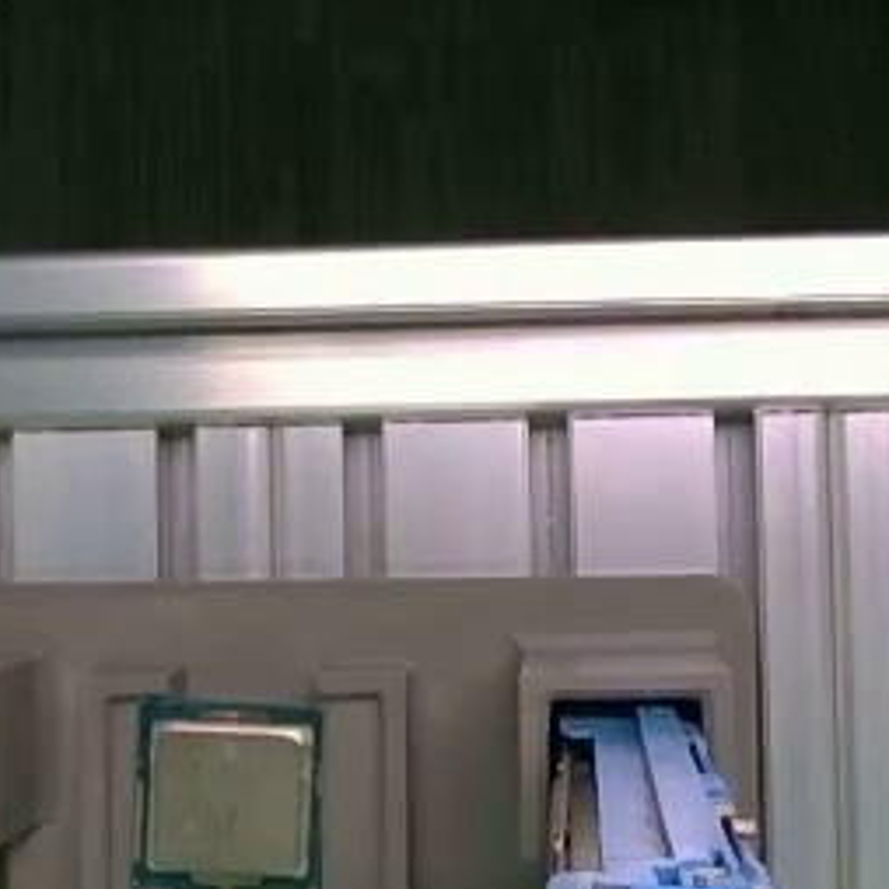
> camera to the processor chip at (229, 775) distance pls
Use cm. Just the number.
27.1
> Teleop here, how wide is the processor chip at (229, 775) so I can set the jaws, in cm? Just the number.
3.5
